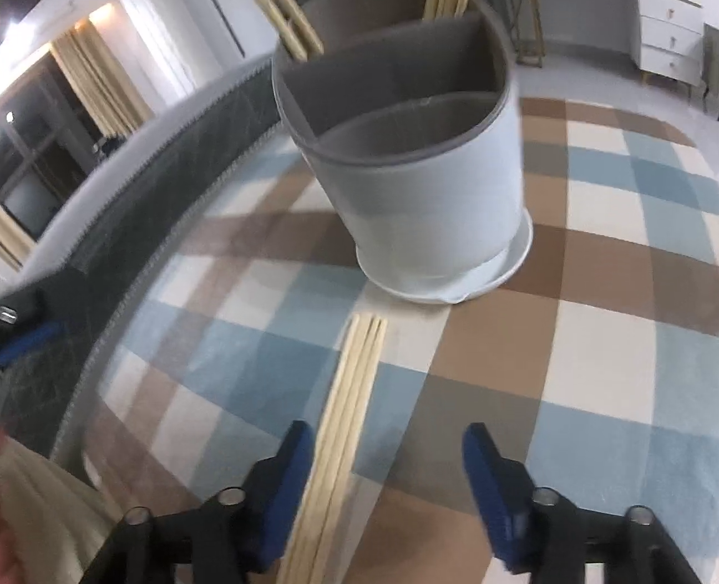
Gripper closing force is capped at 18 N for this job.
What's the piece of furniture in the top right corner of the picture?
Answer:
It's a white drawer unit on legs.
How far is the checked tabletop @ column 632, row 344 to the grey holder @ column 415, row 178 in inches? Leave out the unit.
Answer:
5.6
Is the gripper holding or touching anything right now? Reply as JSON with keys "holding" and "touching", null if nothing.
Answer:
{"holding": null, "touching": null}
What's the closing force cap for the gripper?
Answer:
18 N
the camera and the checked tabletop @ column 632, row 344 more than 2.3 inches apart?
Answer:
Yes.
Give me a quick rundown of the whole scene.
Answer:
A white and grey pot-like container on a saucer stands on a checked cloth in brown, blue and cream, with thin light-coloured sticks poking out of its top. A few more of the sticks lie side by side on the cloth in front of it. The background is a room with a white drawer unit at the upper right and a curtained window at the upper left.
